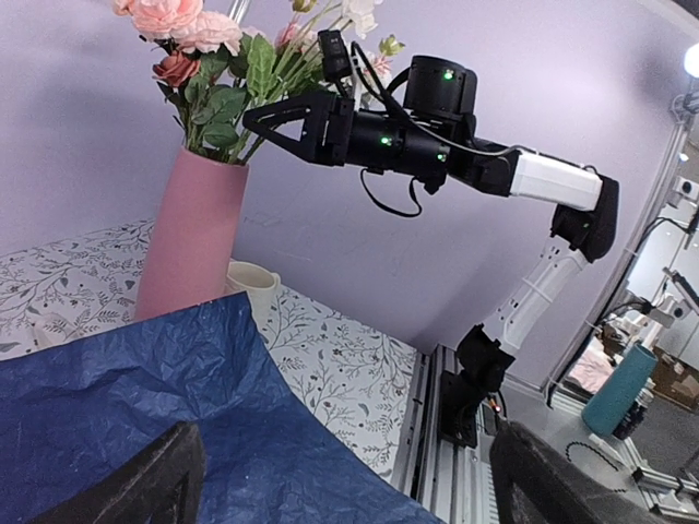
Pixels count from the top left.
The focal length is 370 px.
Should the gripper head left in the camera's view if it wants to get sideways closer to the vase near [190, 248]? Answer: yes
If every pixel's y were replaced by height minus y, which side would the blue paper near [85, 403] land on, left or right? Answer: left
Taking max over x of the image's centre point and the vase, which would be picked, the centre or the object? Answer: the centre
